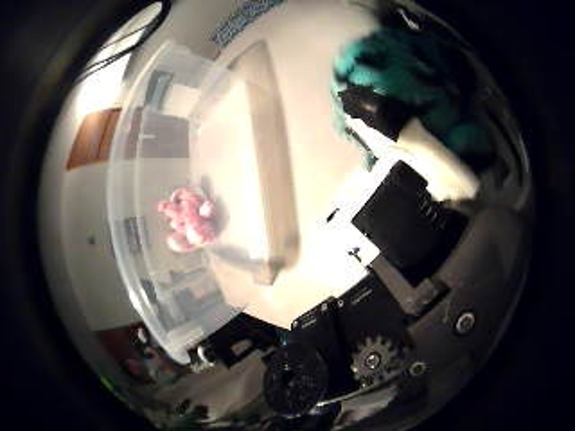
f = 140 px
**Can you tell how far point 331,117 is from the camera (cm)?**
Close to 12.5 cm.

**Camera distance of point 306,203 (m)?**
The camera is 0.160 m from point 306,203.

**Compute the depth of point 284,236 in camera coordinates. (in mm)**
Its depth is about 187 mm.

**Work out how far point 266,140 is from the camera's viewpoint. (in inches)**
7.2 in.

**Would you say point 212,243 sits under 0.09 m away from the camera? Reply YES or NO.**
NO

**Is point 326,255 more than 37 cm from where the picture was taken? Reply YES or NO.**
NO

